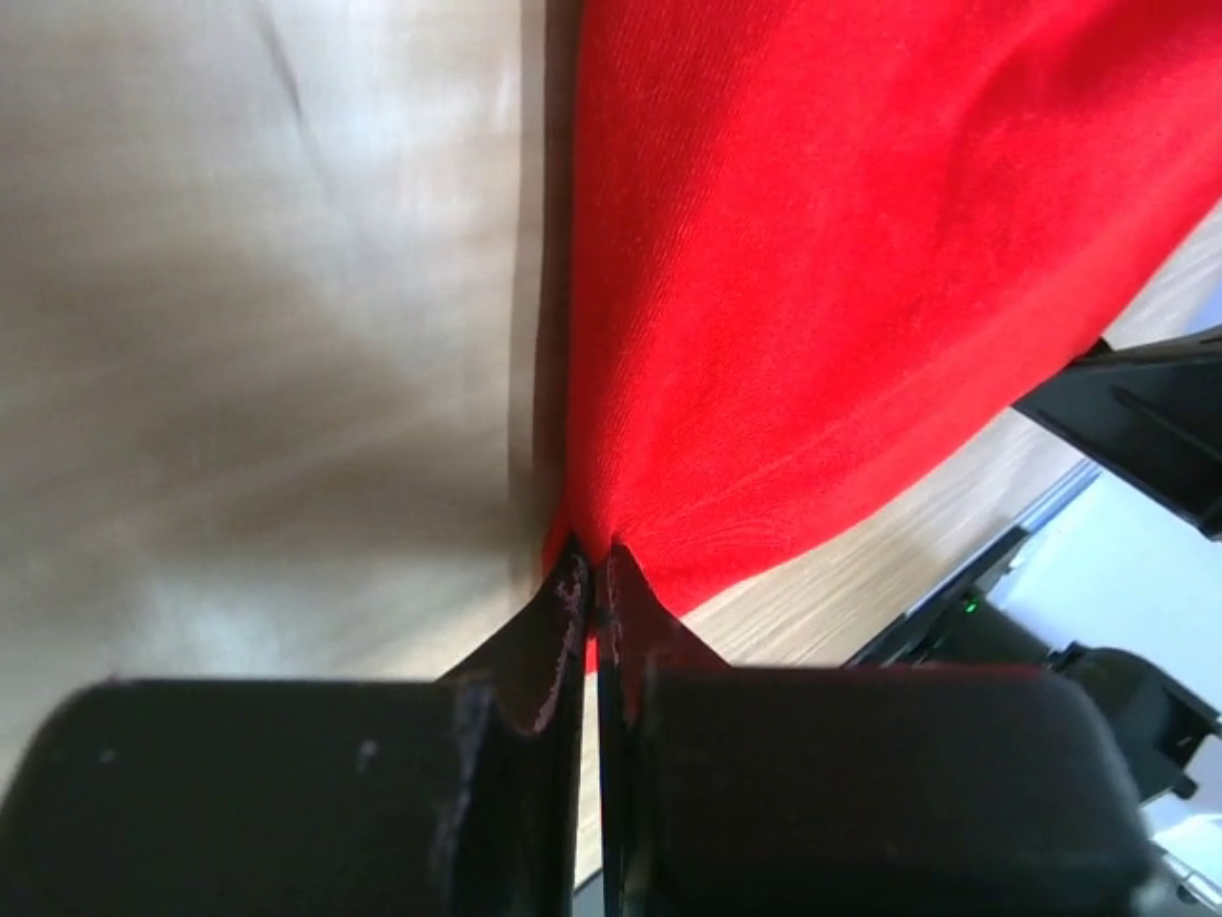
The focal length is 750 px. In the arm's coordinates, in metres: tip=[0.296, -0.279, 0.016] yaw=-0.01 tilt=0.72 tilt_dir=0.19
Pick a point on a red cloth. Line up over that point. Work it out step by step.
Red cloth: pixel (860, 218)
Spot straight below the gripper: (577, 537)
Error right in the image ~ 0.063 m
Error up in the image ~ 0.053 m
Image right, in the arm's axes = (cos(yaw), sin(yaw)) = (cos(-0.01), sin(-0.01)) = (1.000, -0.010)
Image up, in the arm's axes = (-sin(yaw), cos(yaw)) = (0.010, 1.000)
Move = error right * image right + error up * image up = 0.063 * (1.000, -0.010) + 0.053 * (0.010, 1.000) = (0.064, 0.052) m
Goal = tip + move = (0.296, -0.279) + (0.064, 0.052) = (0.360, -0.227) m
Distance to move = sqrt(0.064**2 + 0.052**2) = 0.082 m
Lined up already (within 0.02 m)? 0.082 >= 0.02, so no
